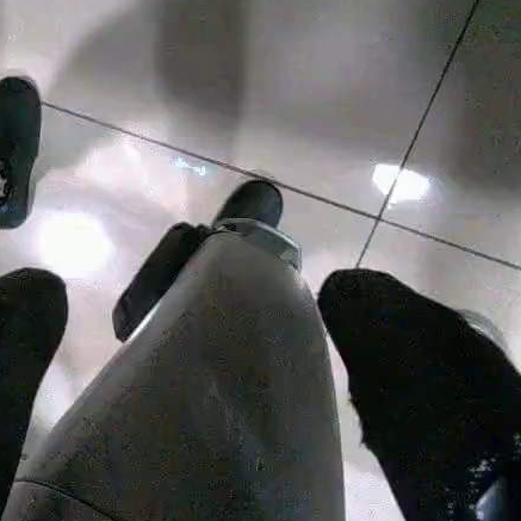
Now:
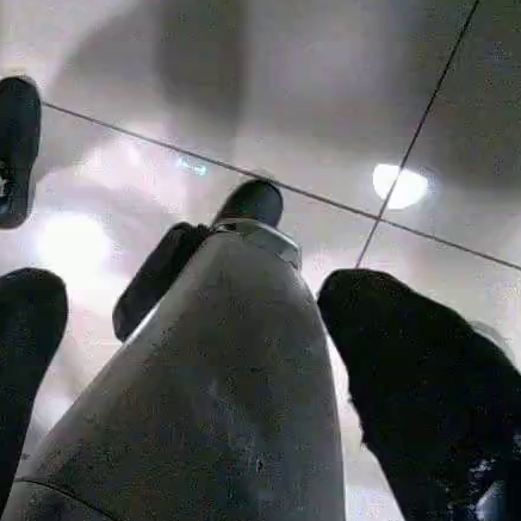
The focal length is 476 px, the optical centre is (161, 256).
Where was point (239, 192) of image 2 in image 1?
[238, 192]
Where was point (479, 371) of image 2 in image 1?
on the gripper
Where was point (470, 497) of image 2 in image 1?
on the gripper
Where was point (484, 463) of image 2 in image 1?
on the gripper
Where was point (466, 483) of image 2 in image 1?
on the gripper
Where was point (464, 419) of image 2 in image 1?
on the gripper
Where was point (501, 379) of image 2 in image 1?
on the gripper
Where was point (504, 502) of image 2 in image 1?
on the gripper
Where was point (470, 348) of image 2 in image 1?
on the gripper
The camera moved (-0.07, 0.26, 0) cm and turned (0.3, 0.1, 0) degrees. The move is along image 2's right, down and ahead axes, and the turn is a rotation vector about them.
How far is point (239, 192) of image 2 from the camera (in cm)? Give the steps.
In image 1: (238, 192)
Lens distortion: small
With the camera's turn undone = (238, 192) rotated by (-0.3, -0.1, 0) degrees = (237, 195)
Parallax in y = 195 - 192 = 3 px, too small to triangulate
Estimated depth ≈ 46.0 cm
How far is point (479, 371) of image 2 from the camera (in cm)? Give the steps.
In image 1: it moves with the camera, so can't triangulate
Estimated depth ≈ 6.5 cm
